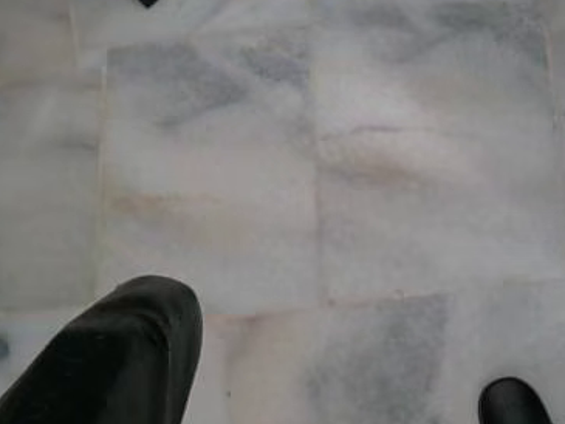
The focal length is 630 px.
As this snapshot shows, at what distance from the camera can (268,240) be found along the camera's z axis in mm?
725

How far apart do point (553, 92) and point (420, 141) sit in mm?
161

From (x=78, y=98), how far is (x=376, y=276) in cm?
44.7

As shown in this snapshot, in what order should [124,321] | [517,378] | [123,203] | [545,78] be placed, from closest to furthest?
[124,321] → [517,378] → [545,78] → [123,203]

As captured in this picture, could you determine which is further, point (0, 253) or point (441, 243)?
point (0, 253)

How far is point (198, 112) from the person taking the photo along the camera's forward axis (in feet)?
2.598

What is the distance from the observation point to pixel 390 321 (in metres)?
0.669

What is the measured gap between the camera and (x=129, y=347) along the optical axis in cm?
7.4

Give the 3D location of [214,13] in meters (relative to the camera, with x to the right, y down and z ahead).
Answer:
(-0.082, -0.247, 0.826)

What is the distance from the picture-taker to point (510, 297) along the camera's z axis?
0.646 metres

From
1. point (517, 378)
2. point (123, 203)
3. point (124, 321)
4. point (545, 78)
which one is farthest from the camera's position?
point (123, 203)

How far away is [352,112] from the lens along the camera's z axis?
74.6cm

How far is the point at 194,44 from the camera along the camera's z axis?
821 mm

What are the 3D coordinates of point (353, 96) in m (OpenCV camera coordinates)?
(0.085, -0.135, 0.751)

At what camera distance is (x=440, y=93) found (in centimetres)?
72.8

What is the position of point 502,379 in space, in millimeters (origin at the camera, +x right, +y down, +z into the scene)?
(228, 174, 623)

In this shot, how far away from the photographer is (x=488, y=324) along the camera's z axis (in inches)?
25.33

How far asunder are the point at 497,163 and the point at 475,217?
6.7 centimetres

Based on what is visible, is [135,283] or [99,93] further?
[99,93]

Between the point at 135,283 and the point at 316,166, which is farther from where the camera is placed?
the point at 316,166

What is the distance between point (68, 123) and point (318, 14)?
0.340 m

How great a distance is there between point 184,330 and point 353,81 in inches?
27.29

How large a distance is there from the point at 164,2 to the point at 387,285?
465 millimetres
